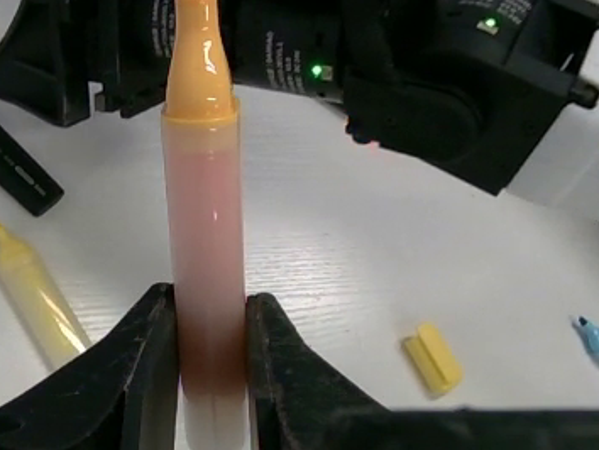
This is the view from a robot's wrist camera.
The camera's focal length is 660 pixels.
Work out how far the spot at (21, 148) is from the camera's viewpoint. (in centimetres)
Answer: 37.7 centimetres
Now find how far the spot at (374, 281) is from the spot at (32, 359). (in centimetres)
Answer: 22.6 centimetres
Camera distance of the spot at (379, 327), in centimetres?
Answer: 44.2 centimetres
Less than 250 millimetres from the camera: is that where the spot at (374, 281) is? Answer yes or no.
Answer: No
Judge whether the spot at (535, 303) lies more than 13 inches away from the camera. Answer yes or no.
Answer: Yes
